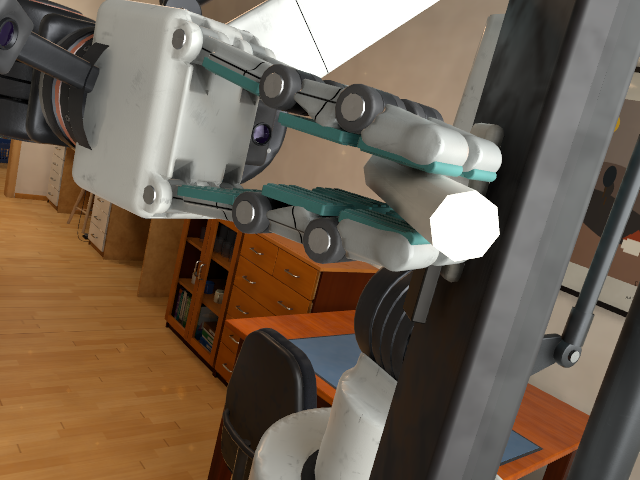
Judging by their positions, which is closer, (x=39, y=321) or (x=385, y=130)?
(x=385, y=130)

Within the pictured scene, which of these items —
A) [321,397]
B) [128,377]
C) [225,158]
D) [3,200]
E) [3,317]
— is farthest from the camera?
[3,200]

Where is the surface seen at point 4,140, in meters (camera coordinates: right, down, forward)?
(-4.250, -1.340, 8.183)

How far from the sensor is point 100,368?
3.379 m

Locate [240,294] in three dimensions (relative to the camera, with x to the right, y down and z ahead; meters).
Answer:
(-0.445, 0.305, 3.399)

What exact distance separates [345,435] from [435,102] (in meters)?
2.814

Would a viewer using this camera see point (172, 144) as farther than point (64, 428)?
No

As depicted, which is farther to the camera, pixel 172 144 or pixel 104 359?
pixel 104 359

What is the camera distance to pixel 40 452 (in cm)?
256.8

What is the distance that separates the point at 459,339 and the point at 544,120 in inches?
3.70

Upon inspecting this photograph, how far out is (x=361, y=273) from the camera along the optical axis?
3.047 m

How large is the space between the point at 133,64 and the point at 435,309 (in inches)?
6.82

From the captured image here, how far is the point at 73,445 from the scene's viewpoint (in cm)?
266.7

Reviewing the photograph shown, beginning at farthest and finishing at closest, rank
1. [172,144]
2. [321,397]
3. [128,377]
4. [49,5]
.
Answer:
1. [128,377]
2. [321,397]
3. [49,5]
4. [172,144]

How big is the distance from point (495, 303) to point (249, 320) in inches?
89.29

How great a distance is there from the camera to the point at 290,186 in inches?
8.51

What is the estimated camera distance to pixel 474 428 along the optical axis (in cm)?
25.0

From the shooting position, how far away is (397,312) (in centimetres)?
52.9

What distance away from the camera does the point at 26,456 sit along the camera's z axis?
2.522 meters

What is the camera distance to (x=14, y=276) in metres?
4.355

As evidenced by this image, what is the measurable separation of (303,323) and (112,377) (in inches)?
53.27

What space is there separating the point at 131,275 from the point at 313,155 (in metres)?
2.022

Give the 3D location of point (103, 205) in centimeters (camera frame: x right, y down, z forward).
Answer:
(-185.5, -29.6, 520.4)
